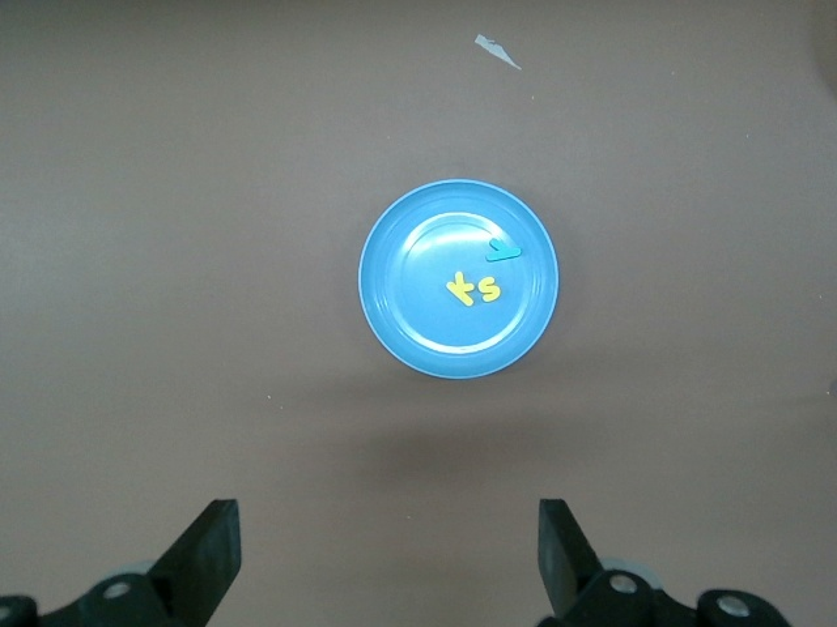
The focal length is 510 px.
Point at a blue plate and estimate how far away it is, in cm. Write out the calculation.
Pixel: (458, 277)
Opposite edges: (358, 278), (557, 278)
Apparent size = 557 - 358 = 199 px
Physical size ≈ 19.7 cm
Depth = focal length · physical size / apparent size = 510 · 19.7 / 199 = 50.5 cm
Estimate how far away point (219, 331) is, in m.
0.546
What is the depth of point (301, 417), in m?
0.550
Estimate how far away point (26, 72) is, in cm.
53.2
